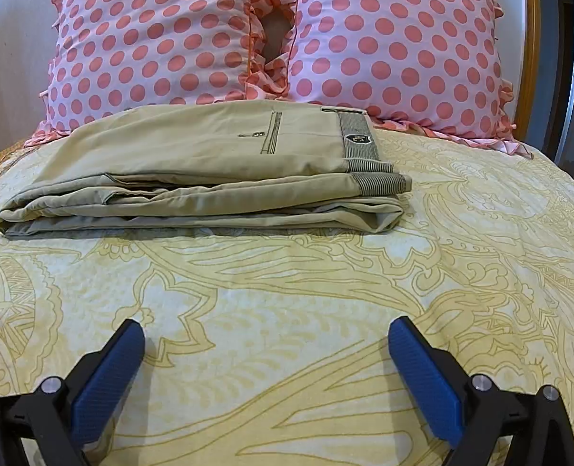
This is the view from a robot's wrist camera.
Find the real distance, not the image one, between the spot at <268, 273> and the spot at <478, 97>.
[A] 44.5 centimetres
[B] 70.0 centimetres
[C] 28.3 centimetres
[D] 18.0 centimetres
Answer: [A]
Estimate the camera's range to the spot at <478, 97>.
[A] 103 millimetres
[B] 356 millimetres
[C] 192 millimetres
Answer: [B]
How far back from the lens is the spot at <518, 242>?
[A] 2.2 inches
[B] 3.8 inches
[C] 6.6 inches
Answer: [C]
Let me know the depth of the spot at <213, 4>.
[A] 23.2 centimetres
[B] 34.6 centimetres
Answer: [B]
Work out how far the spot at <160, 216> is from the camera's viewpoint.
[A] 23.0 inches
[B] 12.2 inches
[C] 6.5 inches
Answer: [C]
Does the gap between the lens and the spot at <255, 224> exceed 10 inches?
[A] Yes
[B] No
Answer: [B]
